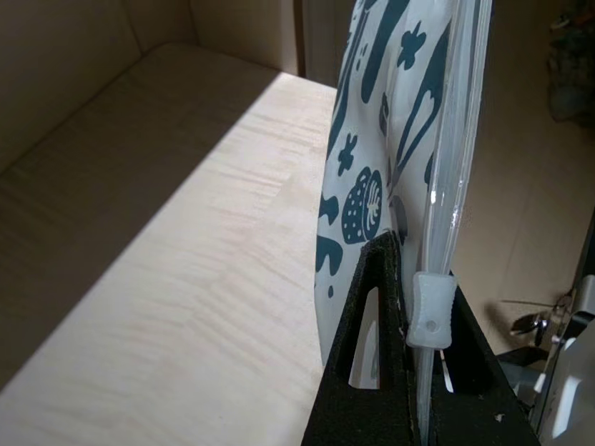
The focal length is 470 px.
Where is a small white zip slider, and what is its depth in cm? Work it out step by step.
Position in the image: (430, 321)
Opposite edges: (428, 348), (436, 273)
Apparent span = √((436 − 428)² + (348 − 273)²) = 75 px
True span ≈ 1.5 cm
Depth = focal length × true span ÷ apparent span = 470 × 1.5 ÷ 75 = 9.4 cm
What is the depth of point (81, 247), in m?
0.356
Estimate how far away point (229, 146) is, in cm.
41.9
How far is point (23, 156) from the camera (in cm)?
39.7
